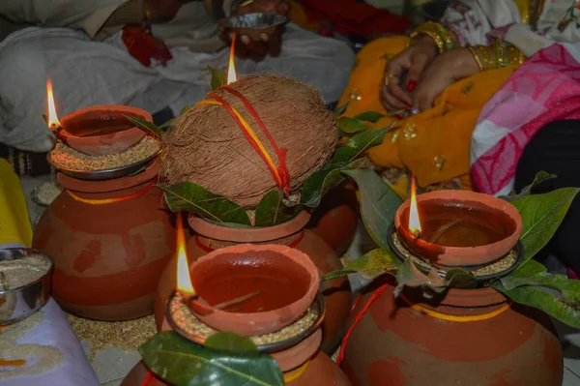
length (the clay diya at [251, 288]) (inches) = 3.9
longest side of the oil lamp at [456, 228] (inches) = 3.9
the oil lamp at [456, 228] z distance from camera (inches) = 29.1
